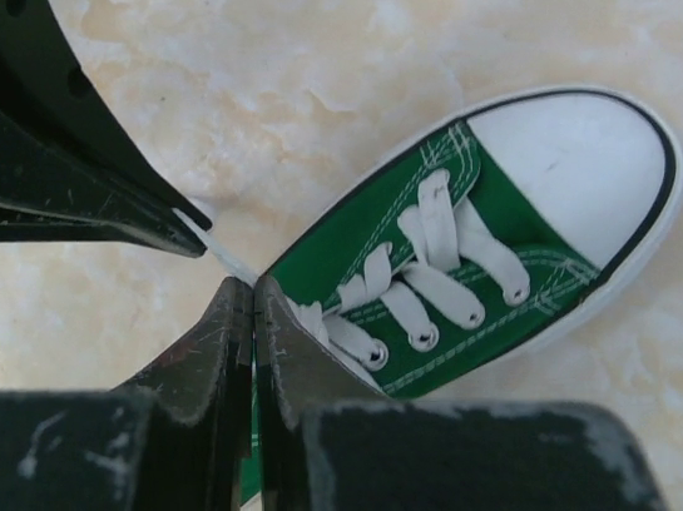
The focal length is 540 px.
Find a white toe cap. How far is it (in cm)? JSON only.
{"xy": [585, 157], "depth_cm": 18.3}
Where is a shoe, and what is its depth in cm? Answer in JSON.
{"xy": [494, 234], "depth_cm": 18.5}
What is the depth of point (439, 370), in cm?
18.1
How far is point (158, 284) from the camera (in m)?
0.271
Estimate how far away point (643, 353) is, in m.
0.204
